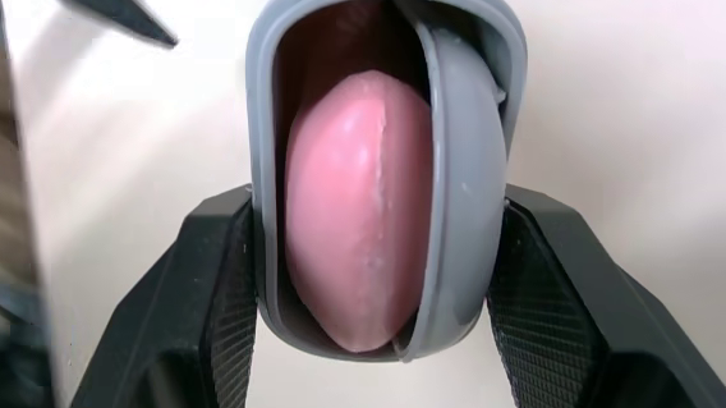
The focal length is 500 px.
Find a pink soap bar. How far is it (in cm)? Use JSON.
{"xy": [361, 147], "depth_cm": 6.4}
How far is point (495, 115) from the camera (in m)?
0.07
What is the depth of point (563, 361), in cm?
6.2
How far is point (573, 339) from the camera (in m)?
0.06
